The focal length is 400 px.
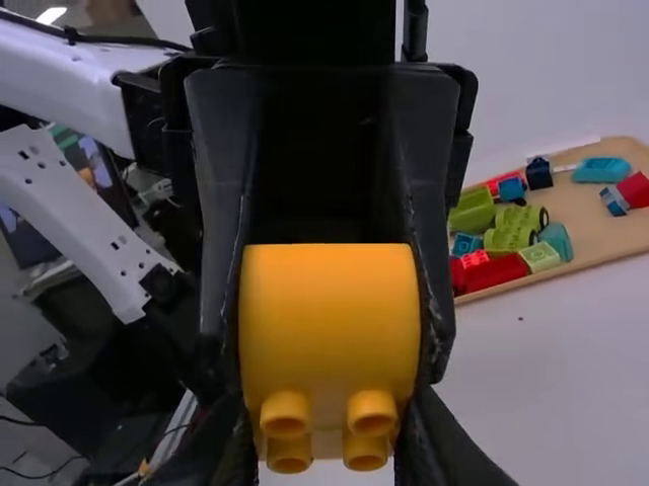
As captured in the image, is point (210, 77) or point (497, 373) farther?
point (497, 373)

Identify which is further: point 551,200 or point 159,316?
point 551,200

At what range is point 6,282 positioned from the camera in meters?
1.943

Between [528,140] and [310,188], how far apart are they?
0.712 meters

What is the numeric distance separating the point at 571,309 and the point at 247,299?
0.422m

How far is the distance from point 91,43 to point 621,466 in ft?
1.520

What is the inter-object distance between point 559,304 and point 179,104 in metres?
0.418

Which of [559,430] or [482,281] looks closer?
[559,430]

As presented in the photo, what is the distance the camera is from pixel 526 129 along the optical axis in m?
0.704

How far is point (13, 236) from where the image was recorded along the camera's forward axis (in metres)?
1.747

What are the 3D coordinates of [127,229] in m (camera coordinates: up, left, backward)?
(0.018, 0.194, -0.387)

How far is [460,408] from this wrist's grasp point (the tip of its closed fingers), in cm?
32.0

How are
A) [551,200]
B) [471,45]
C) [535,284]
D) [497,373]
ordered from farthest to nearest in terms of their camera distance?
[471,45] > [551,200] > [535,284] > [497,373]

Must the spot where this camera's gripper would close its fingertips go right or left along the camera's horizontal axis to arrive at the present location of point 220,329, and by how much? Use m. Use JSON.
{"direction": "left", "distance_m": 0.018}

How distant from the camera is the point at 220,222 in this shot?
0.074 meters

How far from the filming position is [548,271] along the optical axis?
437 millimetres

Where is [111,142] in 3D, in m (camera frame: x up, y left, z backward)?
(0.067, 0.136, -0.250)

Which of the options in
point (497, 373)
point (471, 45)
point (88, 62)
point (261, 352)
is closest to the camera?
point (261, 352)

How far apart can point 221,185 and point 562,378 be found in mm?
372

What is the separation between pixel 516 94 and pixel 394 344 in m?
0.739

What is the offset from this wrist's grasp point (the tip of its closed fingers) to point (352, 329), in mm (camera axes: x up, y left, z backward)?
(21, -4, 26)

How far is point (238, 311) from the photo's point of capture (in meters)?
0.069

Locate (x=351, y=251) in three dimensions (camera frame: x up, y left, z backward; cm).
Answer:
(-0.1, -0.5, -7.4)

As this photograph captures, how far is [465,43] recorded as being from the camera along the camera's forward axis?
0.644m

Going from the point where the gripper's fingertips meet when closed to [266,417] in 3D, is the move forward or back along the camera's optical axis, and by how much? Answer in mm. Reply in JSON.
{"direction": "back", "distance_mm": 26}

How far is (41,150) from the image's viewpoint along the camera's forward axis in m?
0.348

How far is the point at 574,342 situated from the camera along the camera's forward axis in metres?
0.367
